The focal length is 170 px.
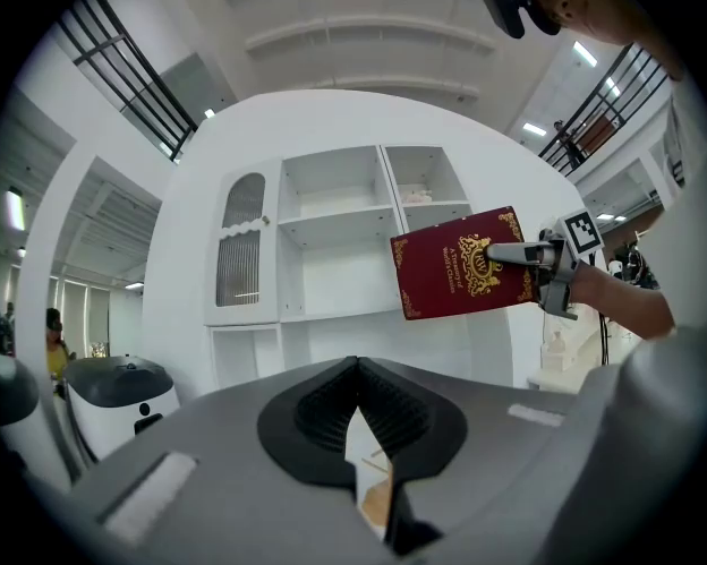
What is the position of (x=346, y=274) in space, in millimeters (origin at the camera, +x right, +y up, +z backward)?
(-31, 34, -725)

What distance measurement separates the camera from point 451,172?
0.55 m

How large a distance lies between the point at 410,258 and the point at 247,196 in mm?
624

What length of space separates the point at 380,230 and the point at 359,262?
0.16 m

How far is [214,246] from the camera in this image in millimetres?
512

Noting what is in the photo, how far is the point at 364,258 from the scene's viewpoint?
73.2 cm

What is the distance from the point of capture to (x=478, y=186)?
75.6 cm

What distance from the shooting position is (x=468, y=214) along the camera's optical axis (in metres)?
0.52

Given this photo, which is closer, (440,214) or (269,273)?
(269,273)

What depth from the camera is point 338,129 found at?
867 millimetres

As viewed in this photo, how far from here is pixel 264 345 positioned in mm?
691

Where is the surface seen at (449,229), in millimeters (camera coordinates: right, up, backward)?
(199, 110, -319)

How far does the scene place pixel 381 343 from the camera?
67.2 cm

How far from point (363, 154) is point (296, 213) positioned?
38.6 centimetres

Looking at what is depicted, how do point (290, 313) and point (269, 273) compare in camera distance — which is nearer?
point (269, 273)

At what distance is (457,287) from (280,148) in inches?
47.49

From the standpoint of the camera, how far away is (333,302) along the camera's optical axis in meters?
0.71

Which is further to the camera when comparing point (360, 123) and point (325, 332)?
point (360, 123)

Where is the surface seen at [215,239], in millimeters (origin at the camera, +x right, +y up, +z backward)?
(-503, 155, -517)

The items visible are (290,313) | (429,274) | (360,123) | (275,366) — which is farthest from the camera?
(360,123)

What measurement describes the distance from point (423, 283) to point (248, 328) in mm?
508

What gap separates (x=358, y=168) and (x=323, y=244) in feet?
1.24

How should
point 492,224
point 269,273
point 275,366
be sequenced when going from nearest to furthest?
point 492,224
point 269,273
point 275,366
